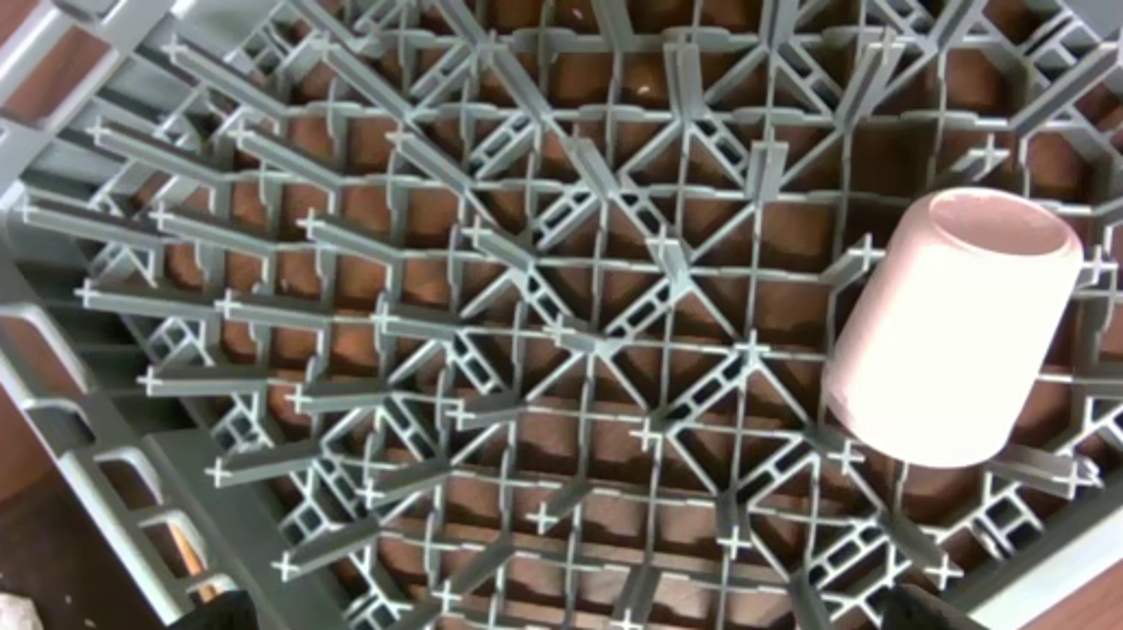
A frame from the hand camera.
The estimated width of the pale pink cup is 6.5 centimetres.
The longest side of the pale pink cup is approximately 10.2 centimetres.
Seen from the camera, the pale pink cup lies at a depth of 25.0 centimetres.
